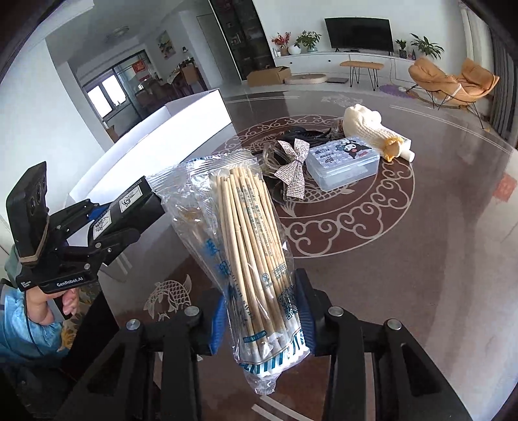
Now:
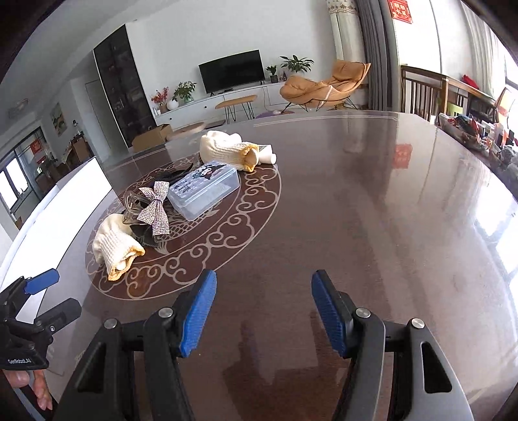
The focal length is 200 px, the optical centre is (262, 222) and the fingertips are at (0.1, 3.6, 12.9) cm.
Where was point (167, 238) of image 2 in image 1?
[296, 200]
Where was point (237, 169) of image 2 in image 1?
[379, 156]
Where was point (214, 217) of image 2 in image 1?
[347, 196]
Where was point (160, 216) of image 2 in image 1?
[298, 178]
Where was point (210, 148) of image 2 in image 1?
[357, 124]
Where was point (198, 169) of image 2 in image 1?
[341, 141]
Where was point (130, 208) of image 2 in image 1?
[266, 158]
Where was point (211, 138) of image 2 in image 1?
[360, 113]
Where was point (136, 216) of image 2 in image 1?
[272, 170]
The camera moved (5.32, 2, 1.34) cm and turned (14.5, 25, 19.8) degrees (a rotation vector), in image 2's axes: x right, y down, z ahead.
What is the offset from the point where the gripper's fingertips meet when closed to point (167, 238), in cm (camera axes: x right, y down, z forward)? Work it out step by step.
Same point in image 1: (296, 200)
Lens distortion: too large to triangulate
Depth by eye ≈ 22.8 cm
Right of the camera ≈ -11.8 cm
Down from the camera ≈ 2.0 cm
Offset = (right, down, depth) - fingertips = (-11.8, 2.0, 22.8) - (0.1, 3.6, 12.9) = (-11.9, -1.6, 9.9) cm
Is that point where the fingertips would close? no
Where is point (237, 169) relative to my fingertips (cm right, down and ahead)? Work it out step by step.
Same point in image 1: (379, 156)
Lens distortion: too large to triangulate
Depth by eye ≈ 30.0 cm
Right of the camera ≈ -3.8 cm
Down from the camera ≈ -8.2 cm
Offset = (right, down, depth) - fingertips = (-3.8, -8.2, 30.0) - (0.1, 3.6, 12.9) = (-3.9, -11.8, 17.1) cm
Is that point where the fingertips would close? no
